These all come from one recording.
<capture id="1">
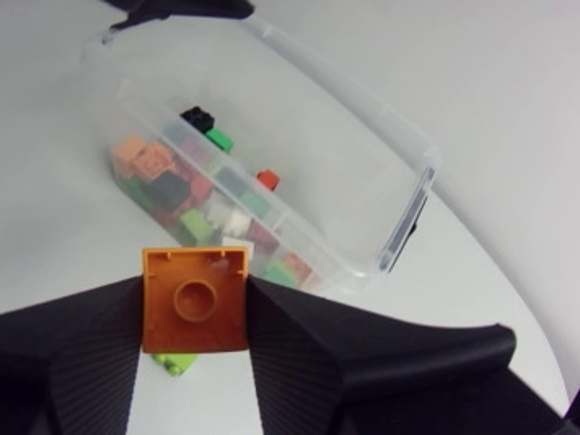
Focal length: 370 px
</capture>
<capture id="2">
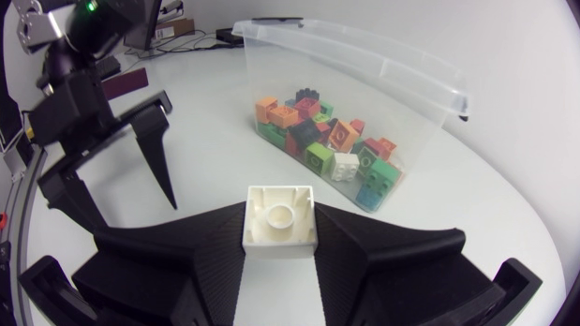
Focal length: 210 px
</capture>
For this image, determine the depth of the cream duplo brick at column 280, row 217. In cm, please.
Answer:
9.9 cm
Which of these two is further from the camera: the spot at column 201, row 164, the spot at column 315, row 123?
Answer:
the spot at column 201, row 164
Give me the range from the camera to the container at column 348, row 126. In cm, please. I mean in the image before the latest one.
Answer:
35.4 cm
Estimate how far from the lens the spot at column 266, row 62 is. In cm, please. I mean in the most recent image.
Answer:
23.7 cm
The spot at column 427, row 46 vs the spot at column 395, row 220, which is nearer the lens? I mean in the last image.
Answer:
the spot at column 395, row 220
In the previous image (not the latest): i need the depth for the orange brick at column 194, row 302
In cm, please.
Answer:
10.1 cm
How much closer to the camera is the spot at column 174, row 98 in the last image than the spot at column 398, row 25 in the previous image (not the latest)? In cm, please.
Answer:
6.7 cm
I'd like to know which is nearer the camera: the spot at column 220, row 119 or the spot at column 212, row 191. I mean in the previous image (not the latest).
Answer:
the spot at column 212, row 191
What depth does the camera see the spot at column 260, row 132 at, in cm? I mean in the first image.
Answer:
41.0 cm
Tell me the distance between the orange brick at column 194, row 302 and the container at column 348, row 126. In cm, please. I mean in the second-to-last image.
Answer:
29.0 cm
